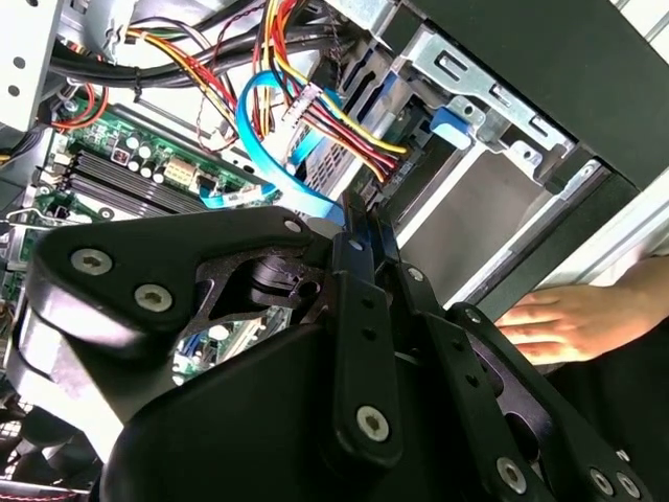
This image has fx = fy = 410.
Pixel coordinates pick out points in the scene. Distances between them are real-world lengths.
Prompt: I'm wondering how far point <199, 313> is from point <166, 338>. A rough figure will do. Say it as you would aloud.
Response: One inch

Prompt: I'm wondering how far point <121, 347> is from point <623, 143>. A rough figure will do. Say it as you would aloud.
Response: Seven inches

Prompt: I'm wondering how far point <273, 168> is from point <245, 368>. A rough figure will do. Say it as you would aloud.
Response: Four inches

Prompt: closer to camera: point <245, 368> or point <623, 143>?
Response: Point <245, 368>

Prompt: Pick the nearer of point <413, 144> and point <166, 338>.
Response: Point <166, 338>

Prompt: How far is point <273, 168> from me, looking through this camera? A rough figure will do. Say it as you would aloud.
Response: Six inches

